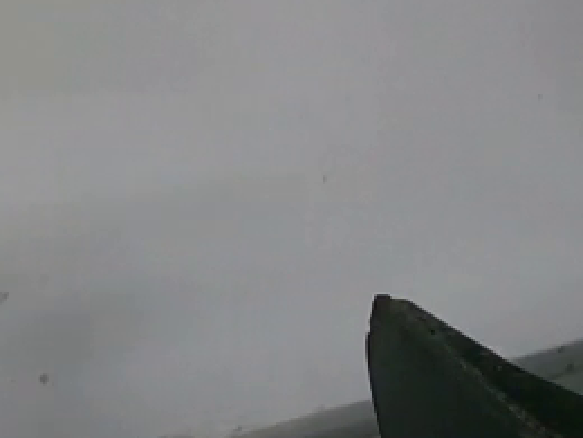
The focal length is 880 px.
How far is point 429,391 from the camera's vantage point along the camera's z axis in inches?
4.67

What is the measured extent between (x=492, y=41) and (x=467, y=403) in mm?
405

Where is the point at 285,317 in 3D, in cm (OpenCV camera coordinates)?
(-0.4, 4.6, 41.6)

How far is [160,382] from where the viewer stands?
0.383 m

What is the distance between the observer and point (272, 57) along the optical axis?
41.4 cm

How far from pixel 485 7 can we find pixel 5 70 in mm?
260

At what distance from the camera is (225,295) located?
0.400 metres

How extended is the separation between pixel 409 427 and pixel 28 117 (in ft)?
0.877

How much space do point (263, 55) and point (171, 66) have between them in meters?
0.047

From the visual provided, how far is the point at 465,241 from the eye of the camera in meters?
0.472

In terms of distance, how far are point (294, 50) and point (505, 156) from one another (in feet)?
0.450

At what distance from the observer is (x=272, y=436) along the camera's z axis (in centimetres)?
41.2

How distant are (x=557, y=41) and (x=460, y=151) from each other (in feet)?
0.304

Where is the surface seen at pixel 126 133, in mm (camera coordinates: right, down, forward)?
(-72, -37, 376)

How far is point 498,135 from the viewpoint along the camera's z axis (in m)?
0.484

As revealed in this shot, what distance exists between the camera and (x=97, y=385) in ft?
1.208

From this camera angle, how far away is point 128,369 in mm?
376

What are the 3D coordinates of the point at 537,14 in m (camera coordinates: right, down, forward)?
(0.131, -0.111, 0.500)
